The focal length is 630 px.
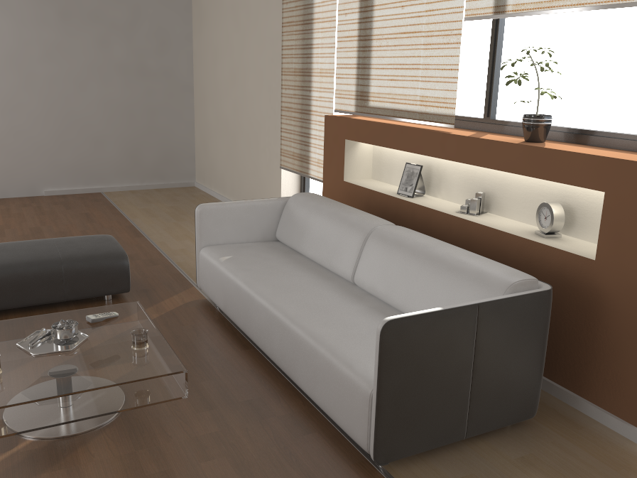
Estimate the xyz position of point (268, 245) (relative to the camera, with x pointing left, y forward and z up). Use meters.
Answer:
(0.34, 4.31, -0.04)

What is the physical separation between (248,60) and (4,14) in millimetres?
2895

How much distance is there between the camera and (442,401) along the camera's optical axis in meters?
2.54

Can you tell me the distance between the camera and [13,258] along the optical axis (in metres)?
3.94

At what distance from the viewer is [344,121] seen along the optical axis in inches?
185

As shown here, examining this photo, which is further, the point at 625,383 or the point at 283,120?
the point at 283,120

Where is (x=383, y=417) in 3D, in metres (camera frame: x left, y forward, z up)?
(-0.25, 2.41, -0.68)

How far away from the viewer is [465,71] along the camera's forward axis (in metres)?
4.00

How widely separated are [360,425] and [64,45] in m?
6.43

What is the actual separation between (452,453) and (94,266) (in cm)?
255

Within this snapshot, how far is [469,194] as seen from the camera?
394 cm

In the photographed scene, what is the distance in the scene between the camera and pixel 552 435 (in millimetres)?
2816

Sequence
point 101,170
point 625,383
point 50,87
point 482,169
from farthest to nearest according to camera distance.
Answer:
point 101,170 > point 50,87 > point 482,169 > point 625,383

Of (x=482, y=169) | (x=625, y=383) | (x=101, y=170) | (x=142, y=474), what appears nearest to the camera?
(x=142, y=474)

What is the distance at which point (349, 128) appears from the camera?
4.64m

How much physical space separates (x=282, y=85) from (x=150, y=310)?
2.61 m

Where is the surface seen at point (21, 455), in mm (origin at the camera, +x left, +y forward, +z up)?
(1203, 2534, -878)

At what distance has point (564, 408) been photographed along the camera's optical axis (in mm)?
3048

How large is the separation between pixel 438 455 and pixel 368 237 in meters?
1.29

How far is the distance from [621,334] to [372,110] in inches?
92.5

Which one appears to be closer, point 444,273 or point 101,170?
point 444,273

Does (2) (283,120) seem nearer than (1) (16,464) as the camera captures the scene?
No

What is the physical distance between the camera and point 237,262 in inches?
152
